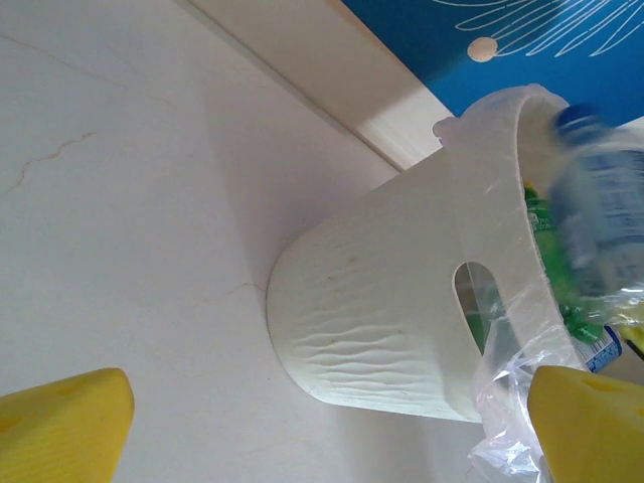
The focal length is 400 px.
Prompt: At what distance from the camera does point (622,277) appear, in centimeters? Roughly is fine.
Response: That's 24 centimeters.

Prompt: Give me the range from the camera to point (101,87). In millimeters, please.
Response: Roughly 390 millimeters.

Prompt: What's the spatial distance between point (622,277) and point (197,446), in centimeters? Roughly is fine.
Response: 35 centimeters

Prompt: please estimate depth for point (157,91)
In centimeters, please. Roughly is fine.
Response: Roughly 43 centimeters.

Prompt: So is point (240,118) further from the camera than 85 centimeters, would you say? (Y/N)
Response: N

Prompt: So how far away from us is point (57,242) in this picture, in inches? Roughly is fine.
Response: Its depth is about 13 inches.

